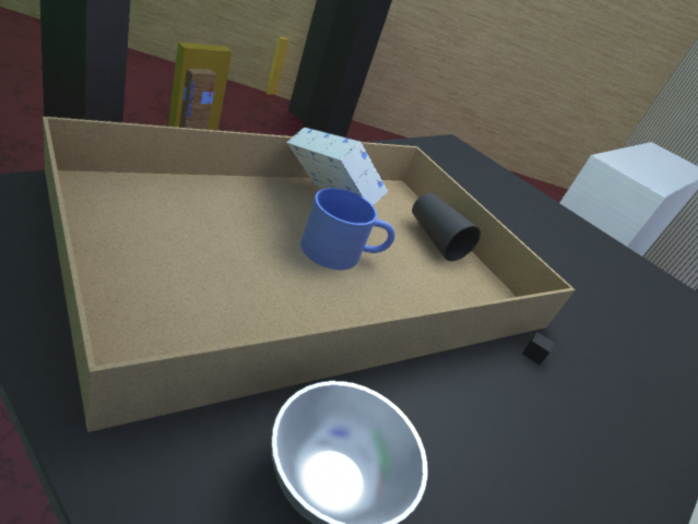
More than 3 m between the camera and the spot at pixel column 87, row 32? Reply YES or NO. NO
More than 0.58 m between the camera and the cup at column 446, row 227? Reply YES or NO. YES
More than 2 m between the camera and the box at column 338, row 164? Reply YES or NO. NO
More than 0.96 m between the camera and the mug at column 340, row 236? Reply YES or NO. NO
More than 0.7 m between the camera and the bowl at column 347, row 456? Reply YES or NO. NO
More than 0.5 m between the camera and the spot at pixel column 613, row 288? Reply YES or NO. YES
